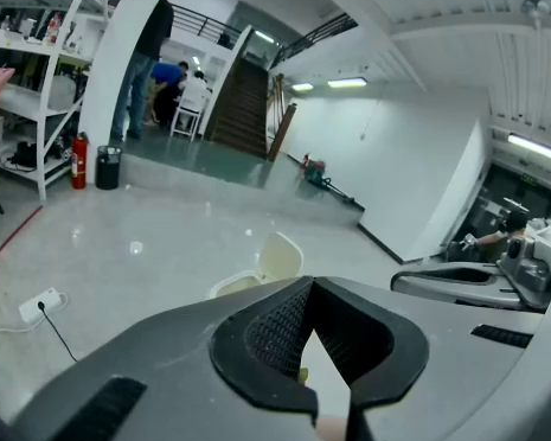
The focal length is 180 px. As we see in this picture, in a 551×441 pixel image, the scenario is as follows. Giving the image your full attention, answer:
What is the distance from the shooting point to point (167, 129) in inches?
104.23

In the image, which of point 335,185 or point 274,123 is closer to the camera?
point 335,185

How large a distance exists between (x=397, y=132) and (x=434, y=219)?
1544 mm

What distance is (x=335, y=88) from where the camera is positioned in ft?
12.285

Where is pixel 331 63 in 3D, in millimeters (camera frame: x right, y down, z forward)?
(1040, -3234, 2714)

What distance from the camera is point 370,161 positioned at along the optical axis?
9.065ft

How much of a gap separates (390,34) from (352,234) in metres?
2.802

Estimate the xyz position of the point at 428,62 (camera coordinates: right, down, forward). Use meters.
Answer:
(1.975, -2.074, 1.257)

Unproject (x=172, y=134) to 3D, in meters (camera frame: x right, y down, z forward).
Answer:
(-1.656, -1.263, 2.478)

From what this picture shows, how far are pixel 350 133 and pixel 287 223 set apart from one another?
257.4 centimetres

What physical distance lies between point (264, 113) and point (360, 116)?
2.612 m

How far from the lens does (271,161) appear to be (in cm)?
363.9

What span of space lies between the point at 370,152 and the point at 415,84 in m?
1.486

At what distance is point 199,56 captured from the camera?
4.842 meters

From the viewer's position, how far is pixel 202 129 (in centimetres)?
299.2

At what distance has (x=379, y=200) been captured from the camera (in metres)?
2.568

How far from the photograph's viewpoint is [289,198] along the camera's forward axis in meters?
2.173

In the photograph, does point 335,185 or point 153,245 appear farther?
point 335,185

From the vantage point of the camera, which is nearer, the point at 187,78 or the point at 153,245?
the point at 153,245

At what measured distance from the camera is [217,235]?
1504mm

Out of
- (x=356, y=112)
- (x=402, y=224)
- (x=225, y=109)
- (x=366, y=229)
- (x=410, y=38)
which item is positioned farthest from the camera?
(x=225, y=109)

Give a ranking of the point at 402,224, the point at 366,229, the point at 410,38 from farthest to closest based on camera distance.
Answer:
the point at 366,229 > the point at 402,224 > the point at 410,38

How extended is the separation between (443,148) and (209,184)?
2963 millimetres
